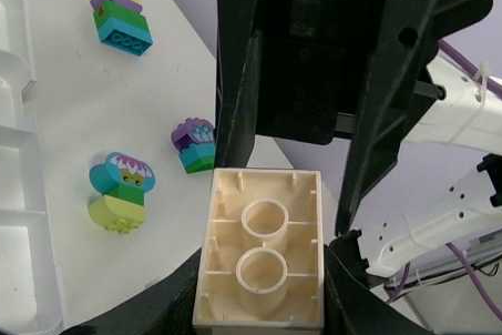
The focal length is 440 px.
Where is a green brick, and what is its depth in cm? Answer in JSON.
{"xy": [109, 10], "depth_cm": 56.0}
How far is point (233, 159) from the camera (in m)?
0.17
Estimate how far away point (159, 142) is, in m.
0.58
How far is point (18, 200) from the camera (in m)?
0.39
